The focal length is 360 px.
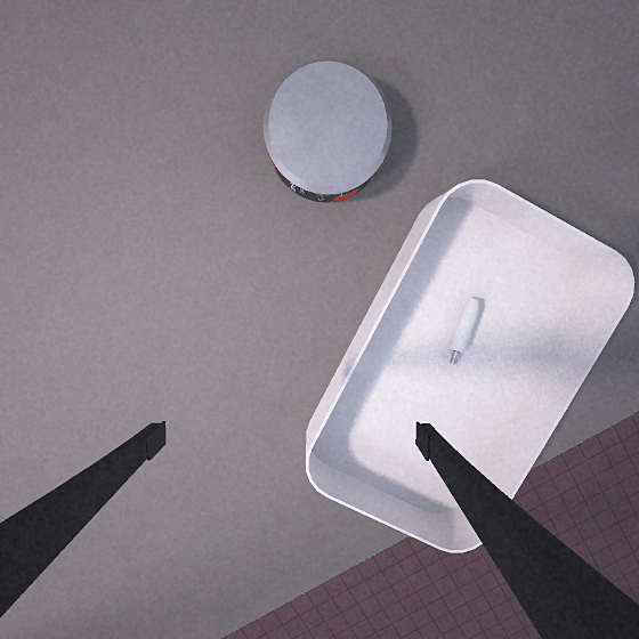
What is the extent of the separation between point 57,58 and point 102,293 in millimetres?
168

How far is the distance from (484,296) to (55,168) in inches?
13.27

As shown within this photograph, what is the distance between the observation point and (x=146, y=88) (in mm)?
258

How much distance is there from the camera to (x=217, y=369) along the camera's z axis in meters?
0.284

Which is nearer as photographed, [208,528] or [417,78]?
[417,78]

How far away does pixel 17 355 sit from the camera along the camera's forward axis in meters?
0.279

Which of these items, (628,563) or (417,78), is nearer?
(417,78)

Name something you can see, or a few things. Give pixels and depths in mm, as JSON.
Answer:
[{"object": "tray", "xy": [491, 385], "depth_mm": 288}, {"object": "can", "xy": [326, 129], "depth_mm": 232}, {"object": "plug", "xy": [464, 329], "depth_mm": 271}]

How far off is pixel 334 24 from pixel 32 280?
29.3 cm

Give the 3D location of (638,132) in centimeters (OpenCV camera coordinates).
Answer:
(24.2, -14.1, 27.1)

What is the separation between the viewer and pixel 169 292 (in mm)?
276

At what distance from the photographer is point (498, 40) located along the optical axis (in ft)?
0.855

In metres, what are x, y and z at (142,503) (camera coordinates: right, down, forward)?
(-0.147, 0.153, 0.296)

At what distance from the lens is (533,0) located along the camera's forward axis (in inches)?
10.16

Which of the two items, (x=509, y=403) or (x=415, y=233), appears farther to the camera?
(x=509, y=403)

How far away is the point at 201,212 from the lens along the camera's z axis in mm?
270

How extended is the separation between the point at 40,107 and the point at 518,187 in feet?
1.175

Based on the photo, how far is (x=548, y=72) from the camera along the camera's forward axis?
264 millimetres
